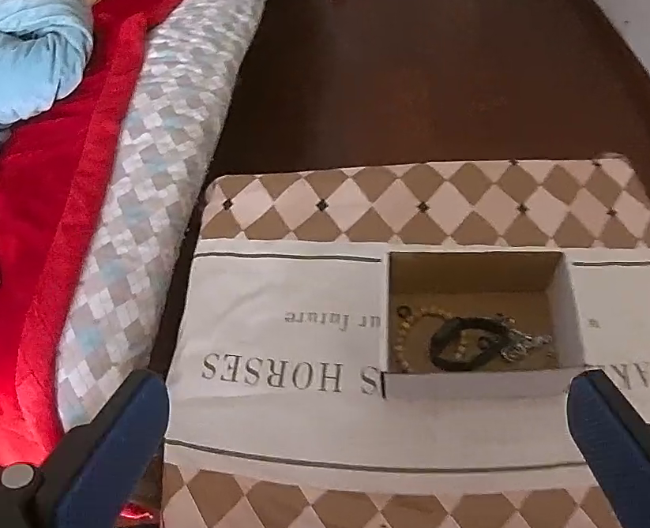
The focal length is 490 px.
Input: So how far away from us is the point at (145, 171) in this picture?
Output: Around 64.1 centimeters
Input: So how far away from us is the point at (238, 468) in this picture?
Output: Around 42.2 centimeters
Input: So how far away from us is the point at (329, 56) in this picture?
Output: Around 155.0 centimeters
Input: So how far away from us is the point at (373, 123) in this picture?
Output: Around 133.1 centimeters
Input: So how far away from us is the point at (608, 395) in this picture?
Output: Around 9.1 centimeters
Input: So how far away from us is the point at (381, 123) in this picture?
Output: Around 132.7 centimeters
